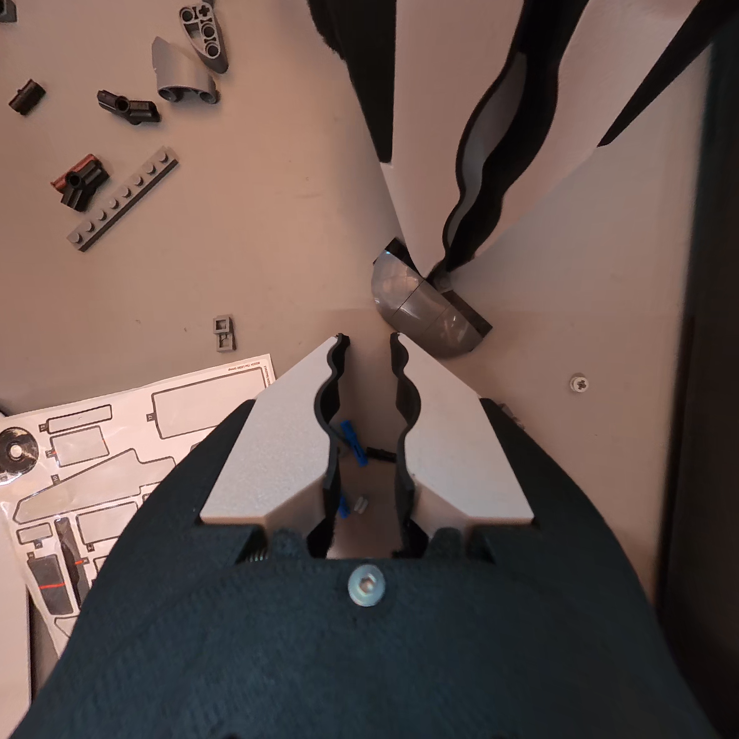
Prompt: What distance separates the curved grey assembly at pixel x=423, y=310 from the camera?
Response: Maybe 14.5 cm.

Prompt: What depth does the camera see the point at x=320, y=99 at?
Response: Around 14.7 cm.

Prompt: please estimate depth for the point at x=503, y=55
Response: Approximately 6.5 cm.

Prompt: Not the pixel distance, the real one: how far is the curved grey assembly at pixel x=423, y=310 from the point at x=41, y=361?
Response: 19.1 cm or so.

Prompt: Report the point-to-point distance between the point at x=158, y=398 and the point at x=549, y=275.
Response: Looks like 20.3 cm.

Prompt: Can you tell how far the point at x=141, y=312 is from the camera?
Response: The point at x=141, y=312 sits about 15.4 cm away.

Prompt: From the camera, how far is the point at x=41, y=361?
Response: Somewhere near 15.5 cm.

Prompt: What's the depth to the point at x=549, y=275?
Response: I'd estimate 15.3 cm.

